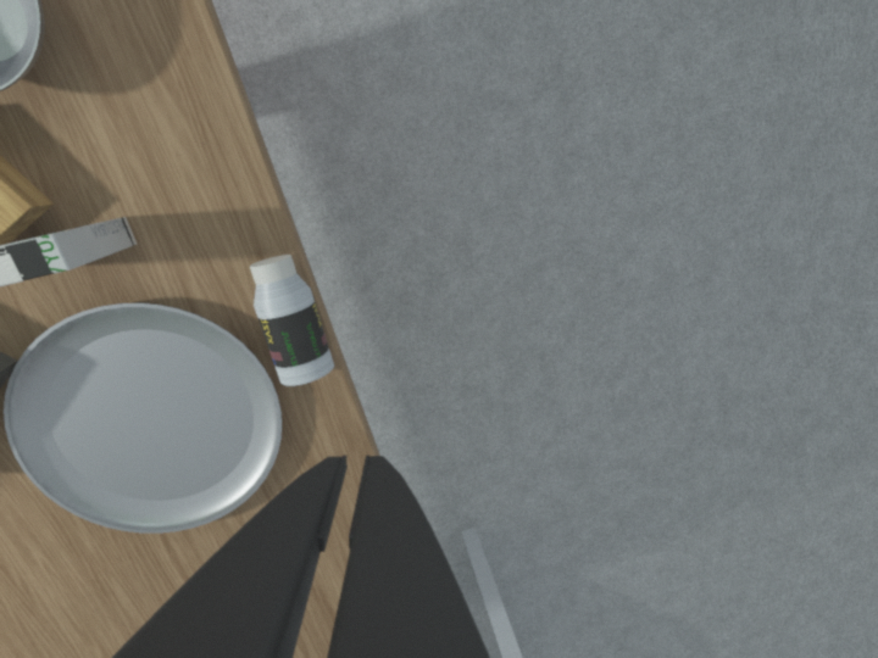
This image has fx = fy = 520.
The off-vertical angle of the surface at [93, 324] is 69 deg.
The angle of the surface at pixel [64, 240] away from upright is 1 deg.
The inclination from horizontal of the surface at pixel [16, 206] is 0 deg.
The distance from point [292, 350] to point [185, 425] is 124 millimetres.
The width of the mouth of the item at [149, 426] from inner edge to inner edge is 192 millimetres.
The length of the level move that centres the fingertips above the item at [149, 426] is 195 millimetres.
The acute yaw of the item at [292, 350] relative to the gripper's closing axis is 77 deg.
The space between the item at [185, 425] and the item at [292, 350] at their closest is 9 millimetres.
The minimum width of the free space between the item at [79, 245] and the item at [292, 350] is 81 millimetres.
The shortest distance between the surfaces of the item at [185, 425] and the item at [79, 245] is 35 millimetres.
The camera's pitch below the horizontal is 70 deg.
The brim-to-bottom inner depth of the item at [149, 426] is 11 millimetres.
